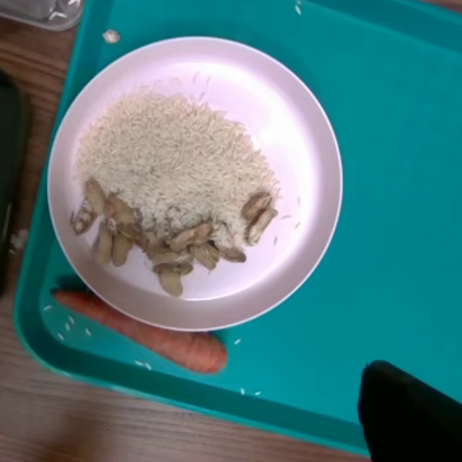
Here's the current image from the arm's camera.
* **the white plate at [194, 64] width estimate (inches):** 7
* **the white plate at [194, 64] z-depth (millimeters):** 266
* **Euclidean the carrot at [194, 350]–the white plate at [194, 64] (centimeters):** 19
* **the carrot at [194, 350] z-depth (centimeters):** 29
